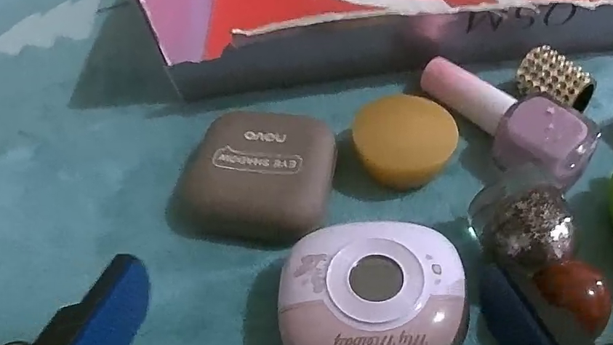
Estimate the width of the grey compact: is it below 0.03 m? Answer yes or no.
no

quick one: does the grey compact move right or left to get to the red stone?
right

In this wrist-camera shot, is the pink case at (374,314) to the right or the left of the red stone?
left

Starting at the grey compact in the picture, would you move down or up to reach the red stone?
down

Horizontally, relative to the grey compact, is the yellow cap at (407,142) left or right in the picture?
right

Which way, left or right, should the yellow cap at (407,142) be dragged across the image to reach the studded tube?
right

Is the pink case at (374,314) a place that the lilac polish reaches by moving closer to the camera or farther from the camera?
closer

To get to the grey compact in this view, which way must the lilac polish slide, left or right?
left

